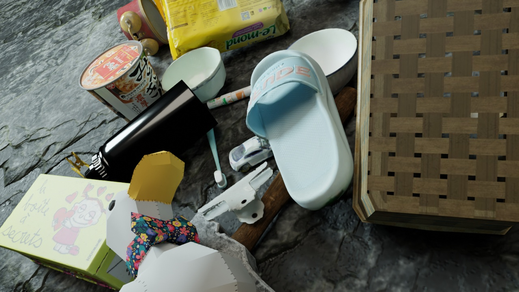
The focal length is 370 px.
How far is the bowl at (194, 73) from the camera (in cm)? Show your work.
Edge pixels: (162, 76), (226, 76)
Physical span ≈ 11.4 cm
Span in the image = 226 - 162 = 64 px
Depth = focal length × physical span / span in the image = 370 × 11.4 / 64 = 65.9 cm
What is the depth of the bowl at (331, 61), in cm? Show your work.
Edge pixels: (303, 36), (348, 82)
Physical span ≈ 9.6 cm
Span in the image = √((348 - 303)² + (82 - 36)²) = 64 px
Depth = focal length × physical span / span in the image = 370 × 9.6 / 64 = 55.5 cm
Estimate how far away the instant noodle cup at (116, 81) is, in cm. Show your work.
Edge pixels: (85, 89), (141, 43)
Physical span ≈ 13.1 cm
Span in the image = √((141 - 85)² + (89 - 43)²) = 72 px
Depth = focal length × physical span / span in the image = 370 × 13.1 / 72 = 67.3 cm
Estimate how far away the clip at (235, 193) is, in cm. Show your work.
Edge pixels: (204, 219), (273, 170)
Physical span ≈ 9.6 cm
Span in the image = √((273 - 204)² + (219 - 170)²) = 85 px
Depth = focal length × physical span / span in the image = 370 × 9.6 / 85 = 41.8 cm
